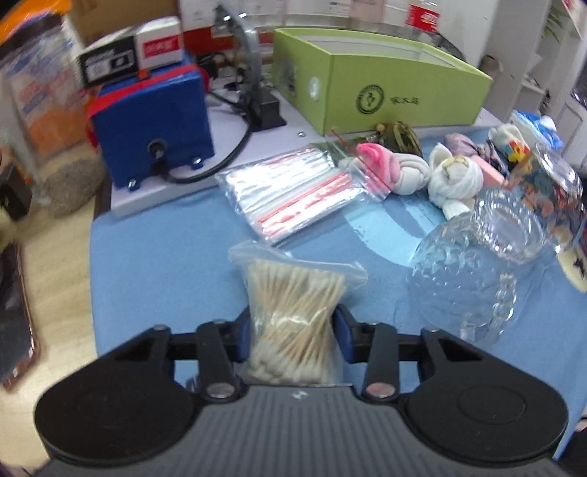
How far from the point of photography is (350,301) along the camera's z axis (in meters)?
0.172

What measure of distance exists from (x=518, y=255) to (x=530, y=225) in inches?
1.19

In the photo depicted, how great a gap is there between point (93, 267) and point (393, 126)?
0.988ft

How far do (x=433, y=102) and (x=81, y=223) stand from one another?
0.404 metres

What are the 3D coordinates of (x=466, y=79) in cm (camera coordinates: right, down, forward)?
(20.8, -20.8, 25.3)

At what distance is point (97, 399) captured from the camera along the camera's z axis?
0.043 meters

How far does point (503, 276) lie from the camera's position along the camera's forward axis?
11.6cm

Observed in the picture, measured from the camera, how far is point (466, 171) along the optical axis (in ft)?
0.629

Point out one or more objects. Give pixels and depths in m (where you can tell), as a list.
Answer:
- blue mat [165,264]: 0.176 m
- glass mug [473,272]
- green open box [378,92]: 0.234 m
- blue machine [154,128]: 0.176 m

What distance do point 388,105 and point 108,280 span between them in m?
0.304

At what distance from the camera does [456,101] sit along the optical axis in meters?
0.280

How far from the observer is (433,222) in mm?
220

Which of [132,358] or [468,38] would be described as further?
[468,38]

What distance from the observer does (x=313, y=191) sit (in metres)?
0.207

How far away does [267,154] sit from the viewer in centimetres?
23.3

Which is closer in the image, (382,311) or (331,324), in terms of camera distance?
(331,324)

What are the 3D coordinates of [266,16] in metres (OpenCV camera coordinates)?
(-0.045, -0.288, 0.255)

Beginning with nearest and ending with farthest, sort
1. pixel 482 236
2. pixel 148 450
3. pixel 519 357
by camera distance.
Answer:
pixel 148 450 → pixel 482 236 → pixel 519 357
